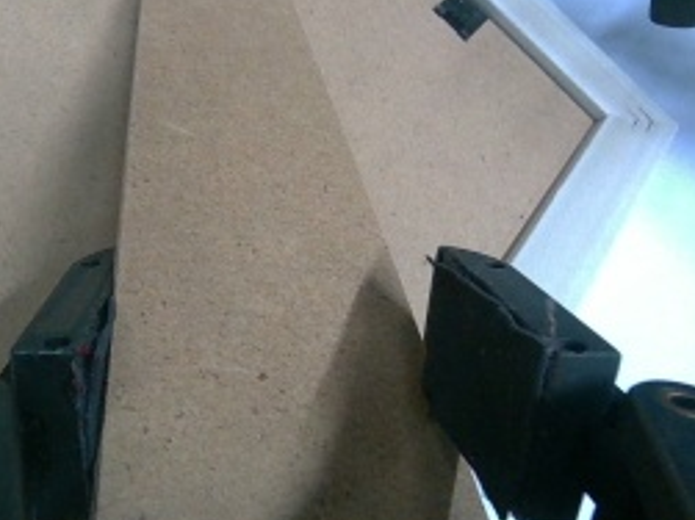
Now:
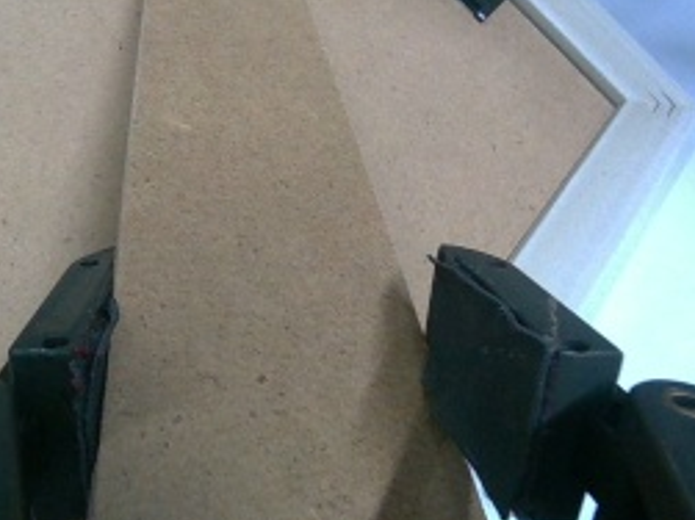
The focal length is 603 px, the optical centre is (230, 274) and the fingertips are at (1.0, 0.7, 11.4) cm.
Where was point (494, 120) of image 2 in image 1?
[482, 132]
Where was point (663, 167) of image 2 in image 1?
[644, 178]
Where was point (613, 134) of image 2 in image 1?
[596, 147]
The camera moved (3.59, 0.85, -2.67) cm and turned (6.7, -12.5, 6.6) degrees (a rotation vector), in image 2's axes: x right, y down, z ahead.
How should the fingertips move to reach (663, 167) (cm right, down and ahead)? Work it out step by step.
In image 1: (644, 178)
Lens distortion: small
With the camera's turn undone = (644, 178) rotated by (-6.7, 12.5, -6.6) degrees = (851, 174)
Disparity in x = 851 - 663 = 188 px
Pixels from centre = 851 - 230 = 621 px
Depth = (focal length * move right - pixels from centre * move ahead) / disparity = (603 * 3.59 - 621 * (-2.67)) / 188 = (2164.77 - (-1658.07)) / 188 = 3822.84 / 188 = 20.3 cm
Right of the camera ≈ 14.7 cm
Down from the camera ≈ -3.7 cm
From the fingertips = (right, down, depth) - fingertips = (14.7, -3.7, 20.3) - (1.0, 0.7, 11.4) = (13.7, -4.4, 8.9) cm
Between the fingers? no
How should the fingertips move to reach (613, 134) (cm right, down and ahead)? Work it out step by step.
In image 1: (596, 147)
Lens distortion: small
With the camera's turn undone = (596, 147) rotated by (-6.7, 12.5, -6.6) degrees = (777, 148)
Disparity in x = 777 - 613 = 164 px
Pixels from centre = 777 - 230 = 547 px
Depth = (focal length * move right - pixels from centre * move ahead) / disparity = (603 * 3.59 - 547 * (-2.67)) / 164 = (2164.77 - (-1460.49)) / 164 = 3625.26 / 164 = 22.1 cm
Right of the camera ≈ 14.2 cm
Down from the camera ≈ -5.2 cm
From the fingertips = (right, down, depth) - fingertips = (14.2, -5.2, 22.1) - (1.0, 0.7, 11.4) = (13.2, -5.9, 10.7) cm
Between the fingers? no
